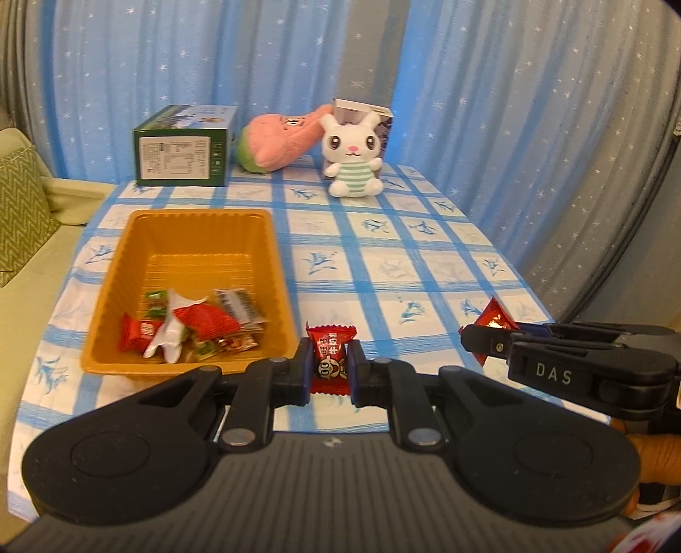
distance from camera to pixel column 516, row 150 ... 0.845 m
pixel column 326, row 166 range from camera ... 0.688 m
pixel column 150, row 351 distance from viewpoint ... 0.291 m
pixel column 214, row 121 z-depth ... 0.589 m
pixel column 326, row 166 / pixel column 516, row 150 distance ... 0.639 m
pixel column 180, row 260 range from camera ... 0.439 m
Euclidean distance pixel column 150, row 351 to pixel column 214, row 121 ... 0.502 m
distance from pixel column 573, row 108 to pixel column 143, row 342 ... 1.305 m
